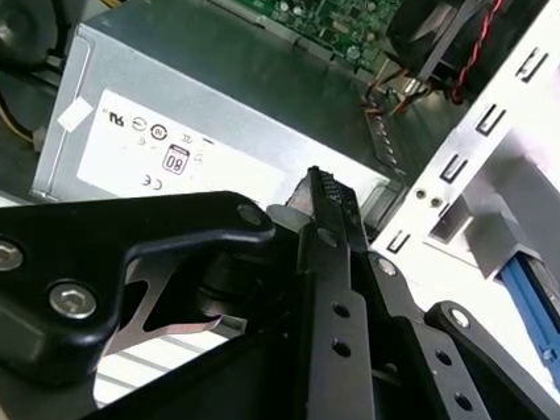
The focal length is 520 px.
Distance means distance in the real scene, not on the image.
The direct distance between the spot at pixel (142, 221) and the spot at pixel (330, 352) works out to 4cm.
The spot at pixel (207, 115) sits 21cm from the camera.
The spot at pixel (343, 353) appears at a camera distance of 8cm.
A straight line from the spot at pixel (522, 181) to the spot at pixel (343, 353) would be 32cm long.
